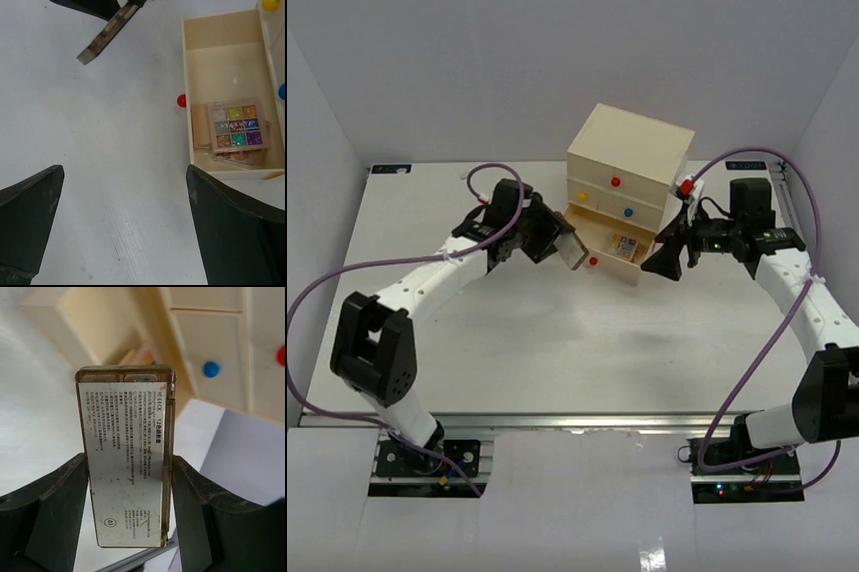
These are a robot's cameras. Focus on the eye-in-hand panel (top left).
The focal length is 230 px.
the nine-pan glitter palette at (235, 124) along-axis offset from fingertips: 5 inches
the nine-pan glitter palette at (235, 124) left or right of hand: Right
